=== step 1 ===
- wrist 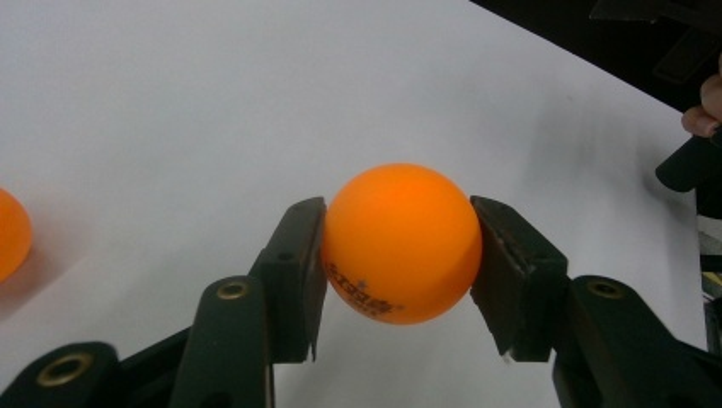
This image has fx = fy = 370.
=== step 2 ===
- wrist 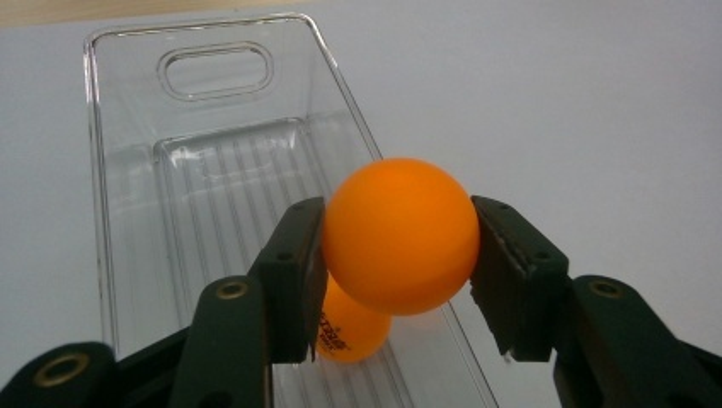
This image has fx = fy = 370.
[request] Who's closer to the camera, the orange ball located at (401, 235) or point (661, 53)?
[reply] The orange ball located at (401, 235)
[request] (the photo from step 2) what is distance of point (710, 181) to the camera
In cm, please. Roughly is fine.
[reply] 28 centimetres
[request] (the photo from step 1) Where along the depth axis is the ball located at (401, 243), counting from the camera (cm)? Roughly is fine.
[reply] 7 centimetres
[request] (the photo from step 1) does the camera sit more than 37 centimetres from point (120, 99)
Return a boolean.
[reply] False
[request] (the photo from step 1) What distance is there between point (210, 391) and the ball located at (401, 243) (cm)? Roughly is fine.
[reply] 4 centimetres
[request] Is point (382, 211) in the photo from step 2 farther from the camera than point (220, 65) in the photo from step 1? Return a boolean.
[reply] False
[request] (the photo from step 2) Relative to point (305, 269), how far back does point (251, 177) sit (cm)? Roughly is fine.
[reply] 14 centimetres
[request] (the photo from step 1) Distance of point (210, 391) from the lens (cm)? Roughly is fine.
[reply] 5 centimetres
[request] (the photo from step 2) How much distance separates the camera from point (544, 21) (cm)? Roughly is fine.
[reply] 34 centimetres
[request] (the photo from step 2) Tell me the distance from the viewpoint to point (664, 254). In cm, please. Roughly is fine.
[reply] 24 centimetres
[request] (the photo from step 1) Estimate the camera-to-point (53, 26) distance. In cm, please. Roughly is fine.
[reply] 20 centimetres
